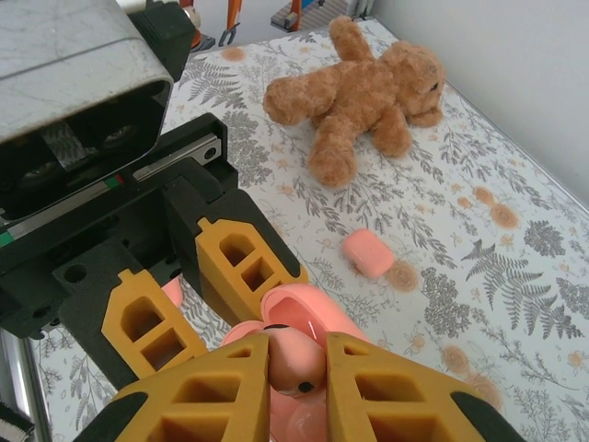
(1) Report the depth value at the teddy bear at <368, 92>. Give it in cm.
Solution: 50.6 cm.
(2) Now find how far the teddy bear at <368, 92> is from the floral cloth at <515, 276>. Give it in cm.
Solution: 31.1 cm.
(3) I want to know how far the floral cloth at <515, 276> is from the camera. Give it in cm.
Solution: 45.8 cm.
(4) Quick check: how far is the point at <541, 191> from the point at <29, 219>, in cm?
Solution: 63.2 cm.
